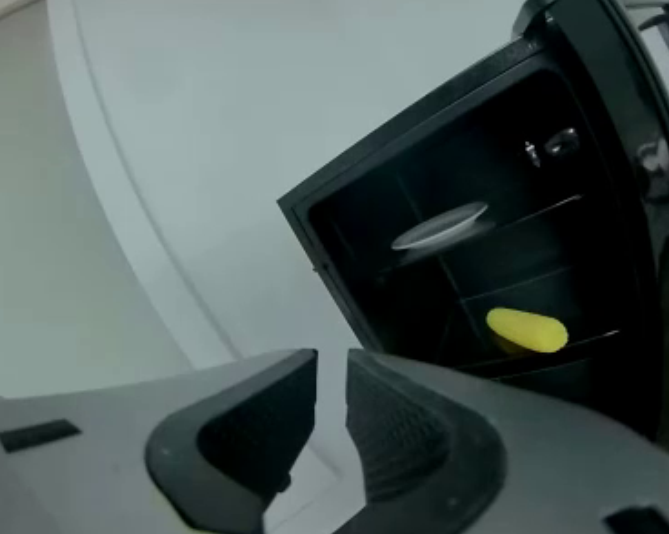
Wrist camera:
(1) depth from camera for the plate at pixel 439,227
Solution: Maybe 42.8 cm.
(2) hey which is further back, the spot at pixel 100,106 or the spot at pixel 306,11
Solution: I think the spot at pixel 306,11.
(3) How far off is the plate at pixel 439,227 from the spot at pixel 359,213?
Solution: Roughly 13.4 cm in a straight line.
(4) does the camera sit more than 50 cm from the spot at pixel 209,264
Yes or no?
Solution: yes
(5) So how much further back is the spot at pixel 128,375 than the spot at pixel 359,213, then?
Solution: By about 21.6 cm.
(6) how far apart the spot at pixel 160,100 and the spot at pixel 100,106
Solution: 18.0 cm or so.
